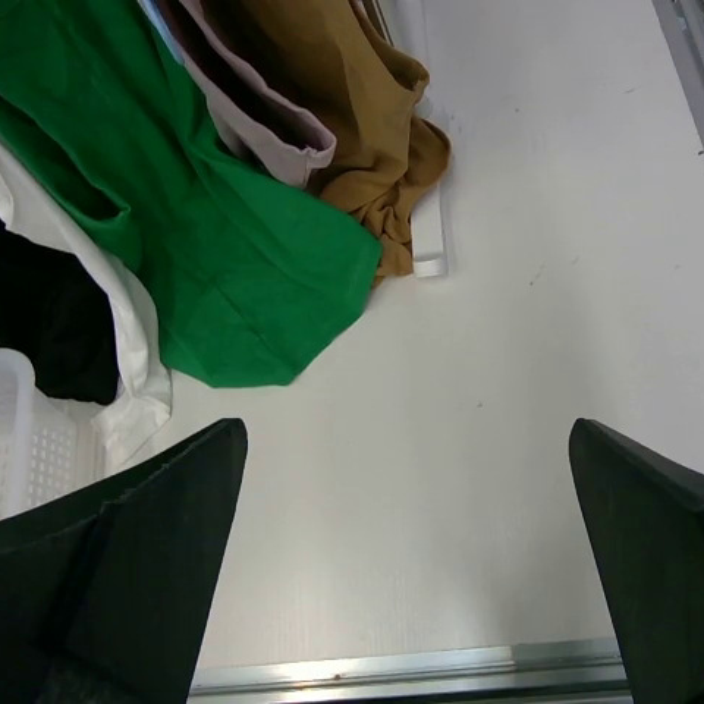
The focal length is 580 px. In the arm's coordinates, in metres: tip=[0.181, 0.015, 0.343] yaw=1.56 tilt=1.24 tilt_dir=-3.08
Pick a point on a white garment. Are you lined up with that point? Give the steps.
White garment: pixel (27, 209)
Where the gripper would land if it went straight down: (496, 530)
Offset right in the picture ≈ -0.290 m
Offset up in the picture ≈ 0.201 m
Picture right, in the arm's axes = (cos(yaw), sin(yaw)) = (cos(1.56), sin(1.56)) = (0.011, 1.000)
Picture up, in the arm's axes = (-sin(yaw), cos(yaw)) = (-1.000, 0.011)
Move = offset right * picture right + offset up * picture up = -0.290 * (0.011, 1.000) + 0.201 * (-1.000, 0.011) = (-0.204, -0.288) m
Goal = tip + move = (0.181, 0.015) + (-0.204, -0.288) = (-0.023, -0.273) m
Length of the move = sqrt((-0.204)^2 + (-0.288)^2) = 0.353 m
Lined up (within 0.02 m)? 0.353 >= 0.02, so no
